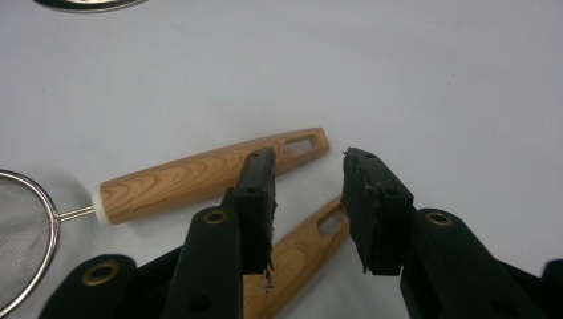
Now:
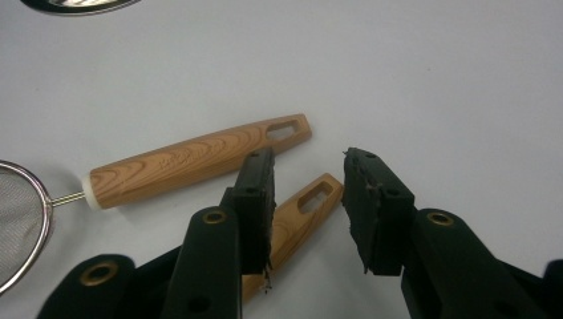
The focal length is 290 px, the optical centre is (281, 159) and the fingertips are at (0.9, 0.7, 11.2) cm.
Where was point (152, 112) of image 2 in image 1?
[162, 119]
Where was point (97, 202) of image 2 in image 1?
[107, 218]
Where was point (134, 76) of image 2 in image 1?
[143, 79]
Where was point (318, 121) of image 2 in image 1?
[334, 134]
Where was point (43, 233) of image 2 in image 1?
[50, 247]
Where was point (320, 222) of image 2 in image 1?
[340, 244]
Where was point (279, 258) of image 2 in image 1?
[299, 281]
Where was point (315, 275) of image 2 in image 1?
[331, 296]
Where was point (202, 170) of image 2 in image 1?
[218, 186]
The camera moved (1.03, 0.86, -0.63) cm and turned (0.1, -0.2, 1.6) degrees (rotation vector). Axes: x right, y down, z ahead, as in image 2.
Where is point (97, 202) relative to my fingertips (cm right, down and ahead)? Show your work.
Match in image 1: (107, 218)
Lens distortion: small
With the camera's turn undone = (107, 218) rotated by (-0.1, 0.2, -1.6) degrees = (110, 223)
Shift in y = 223 - 202 = 21 px
Pixels from centre = 223 - 159 = 64 px
Depth = (focal length · move down - pixels from centre · move ahead) / shift = (290 · 0.86 - 64 · (-0.63)) / 21 = (249.4 - (-40.32)) / 21 = 289.72 / 21 = 13.8 cm
Right of the camera = (x - centre x) · depth / focal length = (97 - 281) · 13.8 / 290 = -8.8 cm
Down from the camera = (y - centre y) · depth / focal length = (202 - 159) · 13.8 / 290 = 2.0 cm
From the fingertips = (right, down, depth) - fingertips = (-8.8, 2.0, 13.8) - (0.9, 0.7, 11.2) = (-9.7, 1.3, 2.6) cm
Between the fingers? no
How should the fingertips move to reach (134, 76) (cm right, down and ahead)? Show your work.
Match in image 1: (143, 79)
Lens distortion: small
With the camera's turn undone = (143, 79) rotated by (-0.1, 0.2, -1.6) degrees = (142, 84)
Shift in x = 142 - 134 = 8 px, too small to triangulate
Depth ≈ 21.1 cm
Right of the camera = (x - centre x) · depth / focal length = (134 - 281) · 21.1 / 290 = -10.7 cm
Down from the camera = (y - centre y) · depth / focal length = (76 - 159) · 21.1 / 290 = -6.0 cm
From the fingertips = (right, down, depth) - fingertips = (-10.7, -6.0, 21.1) - (0.9, 0.7, 11.2) = (-11.6, -6.7, 9.9) cm
Between the fingers? no
